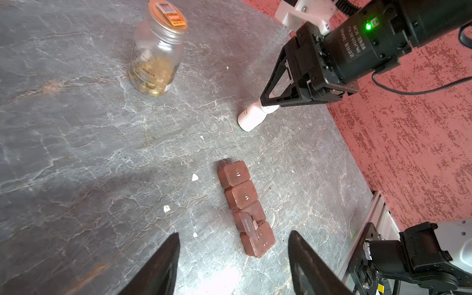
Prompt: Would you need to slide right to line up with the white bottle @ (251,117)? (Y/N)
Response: Y

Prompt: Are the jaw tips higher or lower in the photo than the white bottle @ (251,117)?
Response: lower

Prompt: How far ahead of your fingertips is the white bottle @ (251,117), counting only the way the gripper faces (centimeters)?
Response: around 21 centimeters

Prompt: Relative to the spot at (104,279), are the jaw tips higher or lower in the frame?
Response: higher

